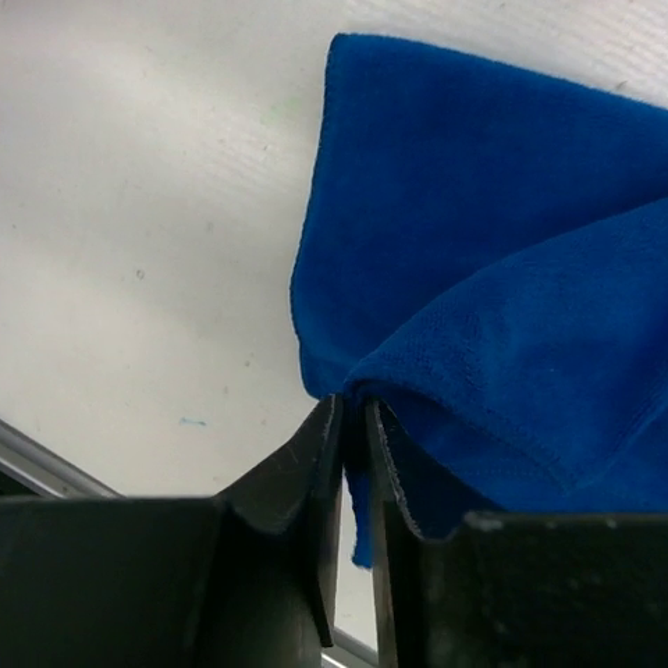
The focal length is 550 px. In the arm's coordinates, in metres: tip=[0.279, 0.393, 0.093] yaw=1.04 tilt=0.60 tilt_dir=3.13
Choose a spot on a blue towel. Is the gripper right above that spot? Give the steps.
Blue towel: at (546, 263)
Spot straight below the gripper: (352, 408)
Offset right in the image ≈ 0.045 m
Offset up in the image ≈ 0.032 m
Image right, in the arm's axes = (cos(yaw), sin(yaw)) = (cos(1.04), sin(1.04)) = (0.506, 0.862)
Image up, in the arm's axes = (-sin(yaw), cos(yaw)) = (-0.862, 0.506)
Move = offset right × image right + offset up × image up = 0.045 × (0.506, 0.862) + 0.032 × (-0.862, 0.506) = (-0.005, 0.055) m
Goal = tip + move = (0.279, 0.393) + (-0.005, 0.055) = (0.274, 0.448) m
Distance to move = √((-0.005)² + 0.055²) = 0.055 m
Lined up (within 0.02 m)? 0.055 ≥ 0.02, so no
